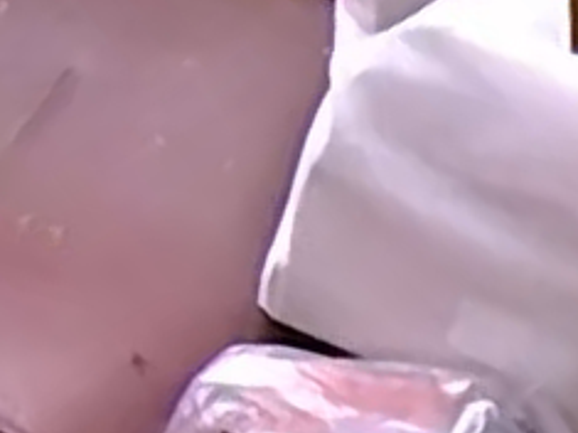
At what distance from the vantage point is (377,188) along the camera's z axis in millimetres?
750

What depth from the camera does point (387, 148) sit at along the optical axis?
0.739 meters

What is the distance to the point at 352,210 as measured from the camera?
76.3cm

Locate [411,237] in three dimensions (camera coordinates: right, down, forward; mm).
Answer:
(59, 10, 761)

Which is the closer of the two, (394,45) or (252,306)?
(394,45)

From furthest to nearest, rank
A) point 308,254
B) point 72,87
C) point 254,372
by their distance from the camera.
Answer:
point 72,87 → point 308,254 → point 254,372

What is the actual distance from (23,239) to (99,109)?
15.3 centimetres

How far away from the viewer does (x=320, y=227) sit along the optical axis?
2.557ft

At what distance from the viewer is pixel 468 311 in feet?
2.547

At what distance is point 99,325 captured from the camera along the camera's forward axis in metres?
0.759

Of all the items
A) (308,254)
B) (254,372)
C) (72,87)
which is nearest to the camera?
(254,372)

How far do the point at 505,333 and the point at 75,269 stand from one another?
220mm

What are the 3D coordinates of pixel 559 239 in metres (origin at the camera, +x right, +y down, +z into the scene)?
(0.124, 0.011, 0.729)

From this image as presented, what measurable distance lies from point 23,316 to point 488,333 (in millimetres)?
233

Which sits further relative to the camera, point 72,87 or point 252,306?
point 72,87

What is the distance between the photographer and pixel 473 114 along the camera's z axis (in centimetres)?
71.7

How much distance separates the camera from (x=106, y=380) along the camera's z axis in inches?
28.94

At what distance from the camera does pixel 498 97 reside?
0.707m

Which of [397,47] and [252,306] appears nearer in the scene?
[397,47]

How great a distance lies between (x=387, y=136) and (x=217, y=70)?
24.2cm

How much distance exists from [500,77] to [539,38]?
2.7cm

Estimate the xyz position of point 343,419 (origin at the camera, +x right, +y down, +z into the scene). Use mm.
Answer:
(24, 91, 692)

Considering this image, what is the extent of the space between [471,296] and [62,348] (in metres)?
0.204
